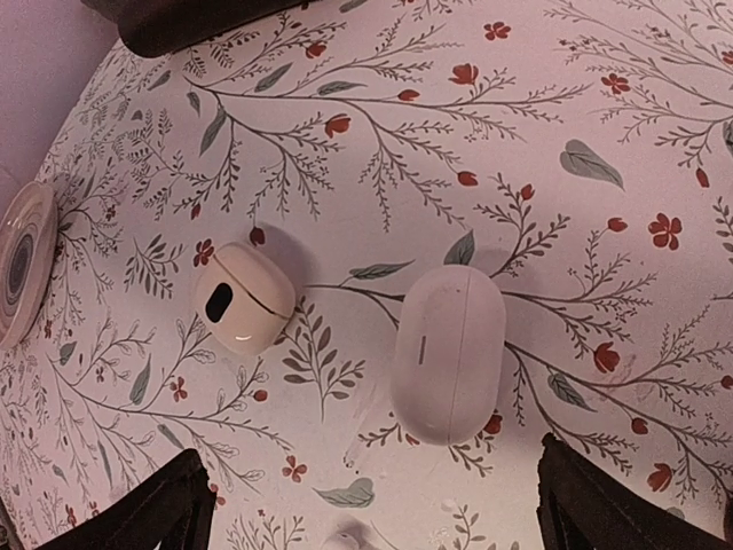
The charging case at pixel (449, 353) sits 13.2 centimeters from the camera.
Looking through the camera, the surface at (384, 447) is about 15.0 centimeters away.
In camera coordinates, the surface at (316, 146) has a depth of 20.4 centimeters.
Taking the surface at (147, 34) as the reference, the surface at (110, 92) is farther away by 8.5 centimeters.
The surface at (621, 60) appears at a camera distance of 15.5 centimeters.
The distance from the camera to the surface at (511, 363) is 14.2 centimeters.
Judging by eye, the surface at (210, 397) is 18.6 centimeters from the camera.
